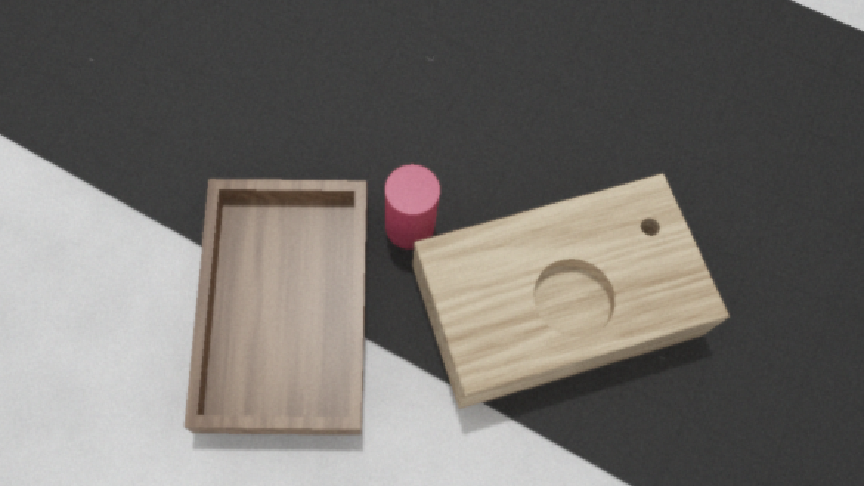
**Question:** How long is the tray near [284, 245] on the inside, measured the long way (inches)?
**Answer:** 3 inches.

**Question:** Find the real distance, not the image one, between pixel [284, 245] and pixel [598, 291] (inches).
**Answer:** 5 inches.

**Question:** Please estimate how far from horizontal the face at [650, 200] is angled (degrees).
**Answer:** 0 deg.

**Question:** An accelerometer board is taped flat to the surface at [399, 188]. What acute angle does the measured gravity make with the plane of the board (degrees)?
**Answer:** 90 deg.

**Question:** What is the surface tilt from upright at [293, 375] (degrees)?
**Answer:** 90 deg.

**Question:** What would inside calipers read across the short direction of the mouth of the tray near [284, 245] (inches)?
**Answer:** 2 inches.

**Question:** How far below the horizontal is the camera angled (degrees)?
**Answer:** 69 deg.

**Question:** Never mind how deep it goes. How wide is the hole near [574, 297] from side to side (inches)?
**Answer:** 1 inch.

